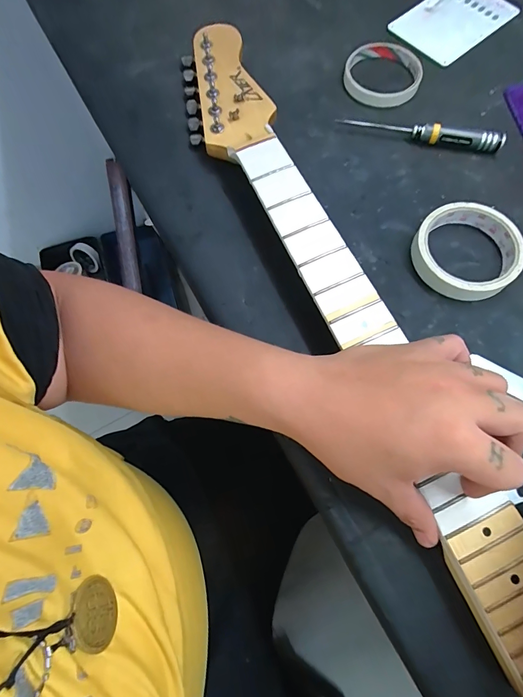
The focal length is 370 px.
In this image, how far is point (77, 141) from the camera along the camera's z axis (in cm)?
92.6

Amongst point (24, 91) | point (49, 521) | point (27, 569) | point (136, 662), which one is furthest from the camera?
point (24, 91)

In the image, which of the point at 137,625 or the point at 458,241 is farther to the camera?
the point at 458,241

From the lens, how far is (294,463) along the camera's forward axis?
305 millimetres

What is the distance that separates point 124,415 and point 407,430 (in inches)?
19.33

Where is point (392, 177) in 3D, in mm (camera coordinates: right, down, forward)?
(133, -174, 372)

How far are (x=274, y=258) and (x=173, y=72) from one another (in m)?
0.287

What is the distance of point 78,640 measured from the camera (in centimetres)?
22.9

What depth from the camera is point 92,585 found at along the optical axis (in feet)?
0.832

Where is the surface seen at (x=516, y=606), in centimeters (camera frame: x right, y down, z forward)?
(16.2, 16.4, 23.3)

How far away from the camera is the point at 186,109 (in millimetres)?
403

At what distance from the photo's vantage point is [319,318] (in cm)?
30.1

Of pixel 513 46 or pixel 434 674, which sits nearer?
pixel 434 674

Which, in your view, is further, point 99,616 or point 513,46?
point 513,46

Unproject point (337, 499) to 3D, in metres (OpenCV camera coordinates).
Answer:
(0.059, 0.117, 0.282)

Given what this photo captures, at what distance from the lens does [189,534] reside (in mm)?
386

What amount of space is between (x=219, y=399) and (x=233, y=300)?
11.6 cm

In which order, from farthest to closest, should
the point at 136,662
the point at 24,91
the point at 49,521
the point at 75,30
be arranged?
the point at 24,91 > the point at 75,30 > the point at 136,662 > the point at 49,521

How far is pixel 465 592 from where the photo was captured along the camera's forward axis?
0.240 m

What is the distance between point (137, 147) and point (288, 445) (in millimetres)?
358

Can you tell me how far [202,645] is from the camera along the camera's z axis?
33.6cm

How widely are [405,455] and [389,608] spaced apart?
0.132m

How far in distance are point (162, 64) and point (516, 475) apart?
0.535 meters
